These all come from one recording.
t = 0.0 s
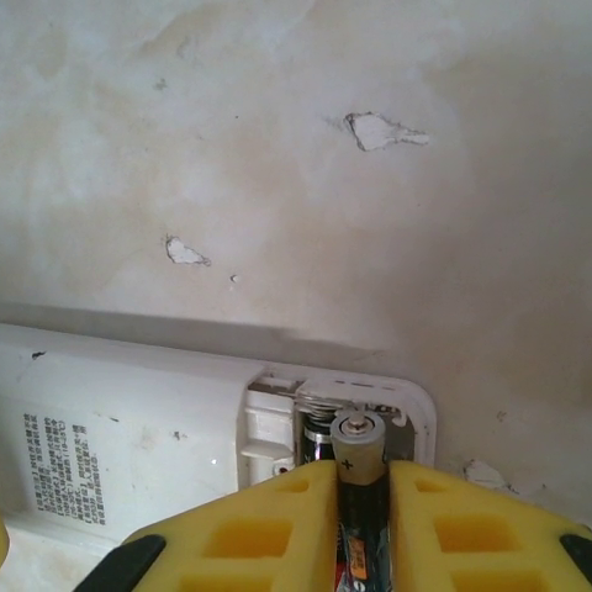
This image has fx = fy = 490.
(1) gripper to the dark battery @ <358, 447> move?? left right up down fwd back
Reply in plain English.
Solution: To touch the dark battery @ <358, 447>, the robot must shift its gripper 1 millimeter to the left, 12 millimeters up and 3 millimeters back.
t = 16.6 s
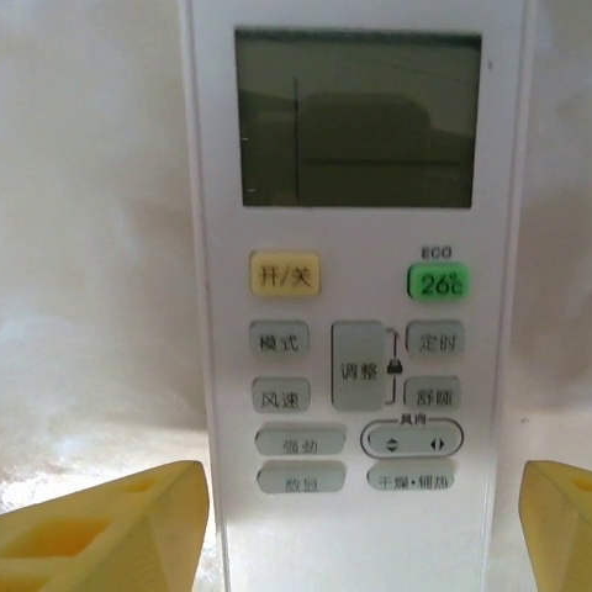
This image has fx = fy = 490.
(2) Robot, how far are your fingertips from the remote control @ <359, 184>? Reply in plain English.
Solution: The remote control @ <359, 184> sits 56 millimeters from the gripper's fingertips.
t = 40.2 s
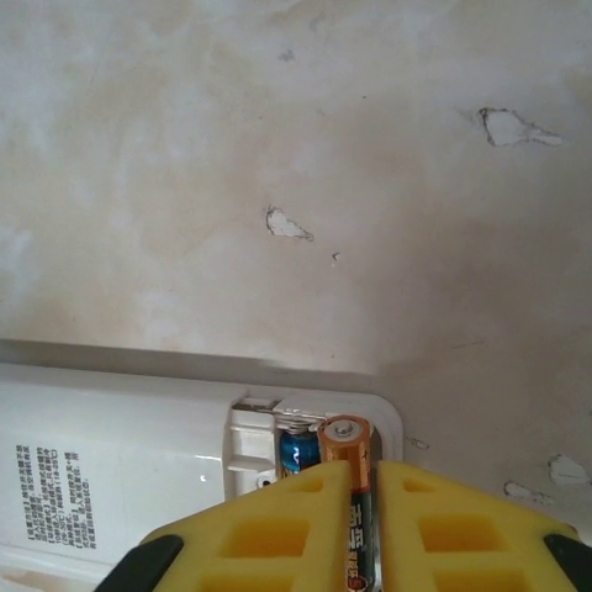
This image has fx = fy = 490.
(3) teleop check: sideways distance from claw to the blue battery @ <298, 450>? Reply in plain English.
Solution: The lateral move that lines the hand up with the blue battery @ <298, 450> is 14 millimeters to the left.
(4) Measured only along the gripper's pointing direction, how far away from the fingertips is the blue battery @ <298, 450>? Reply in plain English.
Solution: Only counting the approach direction, the blue battery @ <298, 450> is forward of the fingertip plane by 11 millimeters.
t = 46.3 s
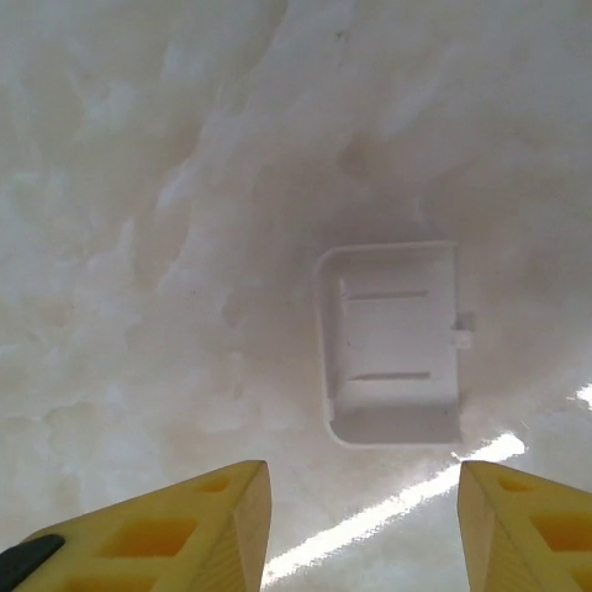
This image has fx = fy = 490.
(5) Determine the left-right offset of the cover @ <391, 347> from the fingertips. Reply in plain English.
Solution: Measured sideways from the fingers, the position of the cover @ <391, 347> is 8 millimeters to the right.
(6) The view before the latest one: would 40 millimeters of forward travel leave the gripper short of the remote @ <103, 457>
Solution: No.
